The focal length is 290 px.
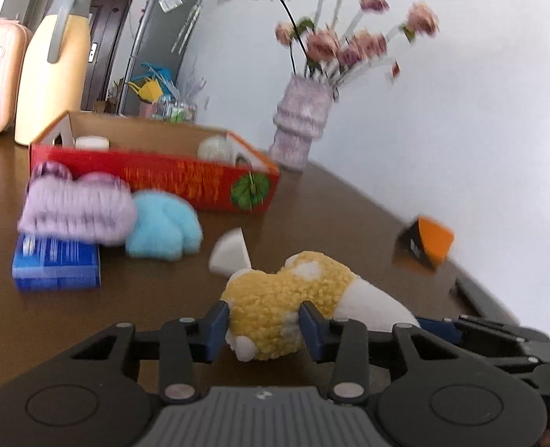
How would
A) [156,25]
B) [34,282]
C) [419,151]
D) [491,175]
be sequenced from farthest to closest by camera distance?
[156,25] > [419,151] > [491,175] > [34,282]

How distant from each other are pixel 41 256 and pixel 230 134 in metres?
0.43

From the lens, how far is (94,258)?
19.1cm

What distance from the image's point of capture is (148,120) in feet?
1.52

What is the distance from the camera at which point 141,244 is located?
0.781 feet

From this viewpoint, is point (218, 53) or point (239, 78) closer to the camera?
point (239, 78)

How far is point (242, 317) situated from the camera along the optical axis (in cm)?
14.8

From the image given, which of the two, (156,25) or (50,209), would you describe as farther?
(156,25)

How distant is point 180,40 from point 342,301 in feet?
10.32

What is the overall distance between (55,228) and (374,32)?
3.126ft

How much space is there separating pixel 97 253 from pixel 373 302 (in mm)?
204

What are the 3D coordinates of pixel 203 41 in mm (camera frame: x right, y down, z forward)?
(-598, -1580, 2085)

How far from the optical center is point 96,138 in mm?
392

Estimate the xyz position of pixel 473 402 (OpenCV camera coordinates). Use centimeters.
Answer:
(4.6, 4.0, 4.4)

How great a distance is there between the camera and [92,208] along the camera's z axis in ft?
0.63

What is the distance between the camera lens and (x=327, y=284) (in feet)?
0.56

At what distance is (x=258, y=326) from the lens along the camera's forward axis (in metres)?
0.14

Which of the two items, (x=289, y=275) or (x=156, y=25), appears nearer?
(x=289, y=275)

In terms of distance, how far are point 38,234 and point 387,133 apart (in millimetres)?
782

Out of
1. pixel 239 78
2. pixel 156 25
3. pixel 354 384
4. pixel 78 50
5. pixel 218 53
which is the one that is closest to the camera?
pixel 354 384

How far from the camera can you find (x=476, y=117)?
508mm

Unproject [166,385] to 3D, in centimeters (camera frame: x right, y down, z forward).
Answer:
(-2.6, 3.9, 5.8)

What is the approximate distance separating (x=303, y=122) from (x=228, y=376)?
24.30 inches
